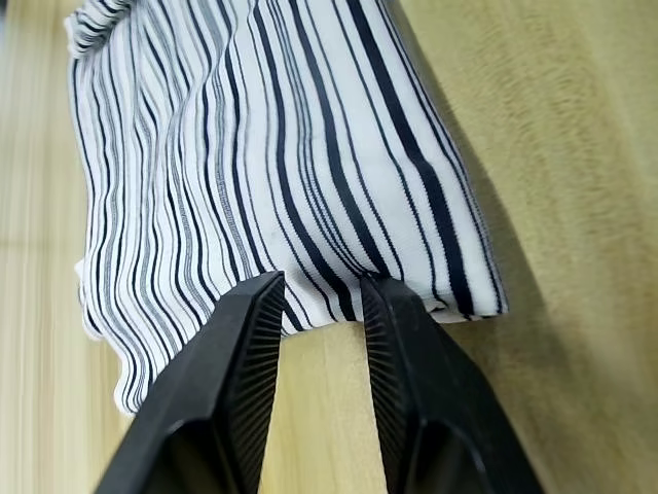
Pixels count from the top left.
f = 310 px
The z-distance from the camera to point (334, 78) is 108 mm.
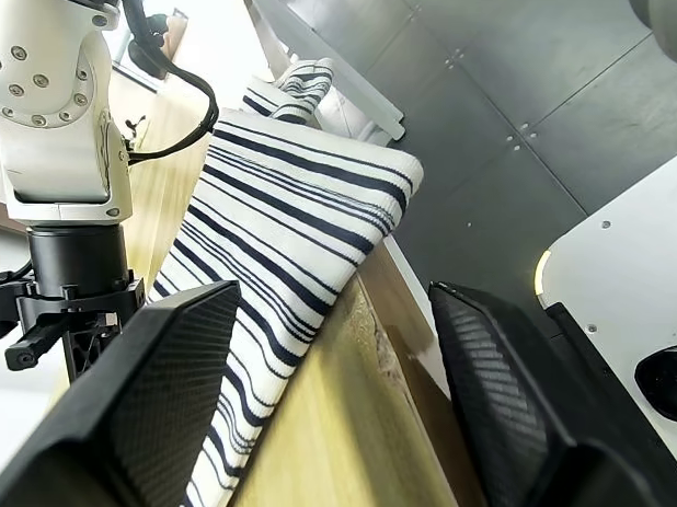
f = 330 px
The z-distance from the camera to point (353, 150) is 134 mm.
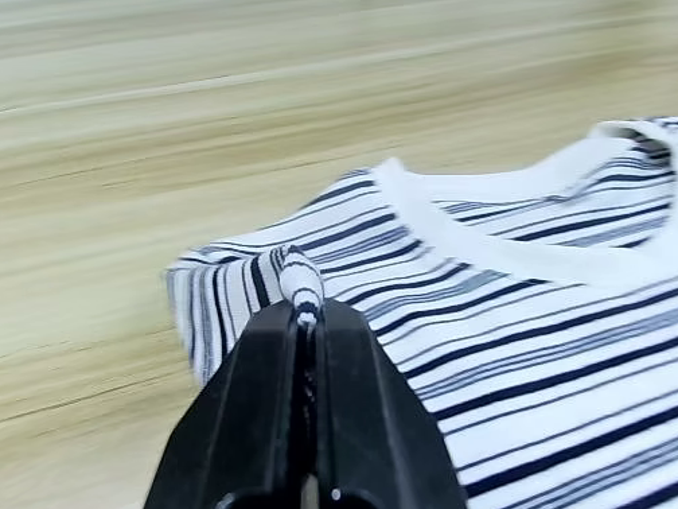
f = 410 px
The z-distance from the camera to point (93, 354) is 132 mm.
